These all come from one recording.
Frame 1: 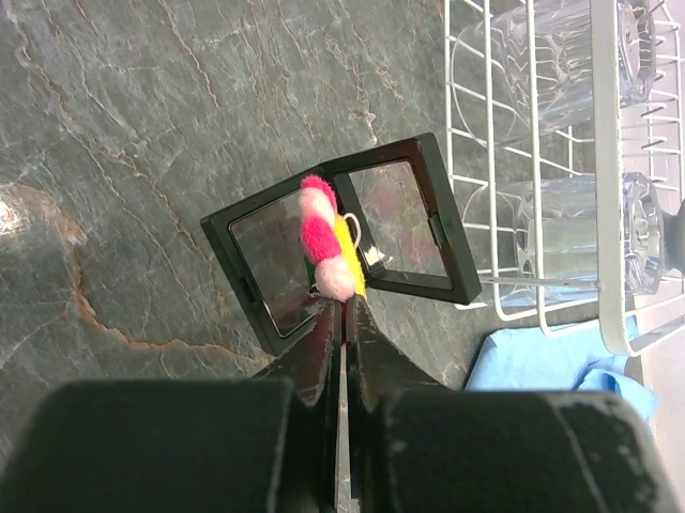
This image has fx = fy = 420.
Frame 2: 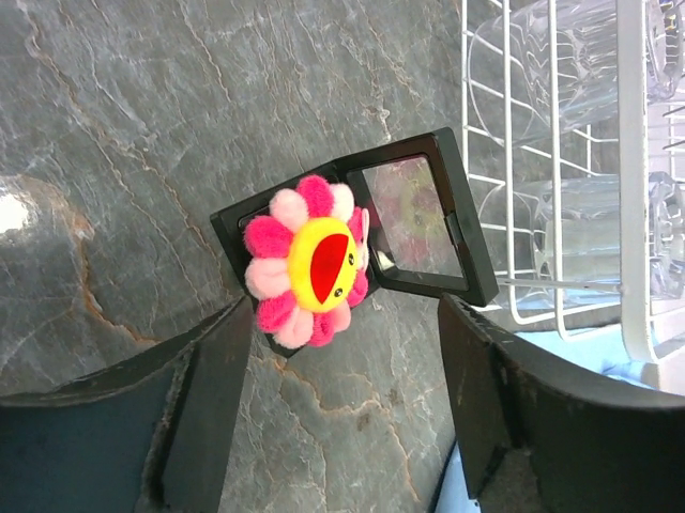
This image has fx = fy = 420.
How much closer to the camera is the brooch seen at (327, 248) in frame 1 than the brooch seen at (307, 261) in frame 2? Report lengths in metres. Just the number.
0.023
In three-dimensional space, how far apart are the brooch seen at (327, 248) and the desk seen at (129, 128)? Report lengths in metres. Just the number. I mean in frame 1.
0.090
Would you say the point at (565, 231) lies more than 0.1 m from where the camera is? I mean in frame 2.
Yes
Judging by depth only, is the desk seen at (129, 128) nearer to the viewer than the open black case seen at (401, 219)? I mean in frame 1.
Yes
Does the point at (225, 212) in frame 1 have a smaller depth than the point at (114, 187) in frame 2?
No
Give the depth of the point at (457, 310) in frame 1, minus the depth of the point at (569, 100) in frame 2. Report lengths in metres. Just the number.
0.040
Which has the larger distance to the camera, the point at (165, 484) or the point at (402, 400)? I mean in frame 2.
point at (402, 400)
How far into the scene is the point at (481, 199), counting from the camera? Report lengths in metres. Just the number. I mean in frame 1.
0.309
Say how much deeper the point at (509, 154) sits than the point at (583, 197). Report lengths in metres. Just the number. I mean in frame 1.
0.104
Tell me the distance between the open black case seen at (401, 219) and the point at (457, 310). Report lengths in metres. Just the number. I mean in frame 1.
0.085
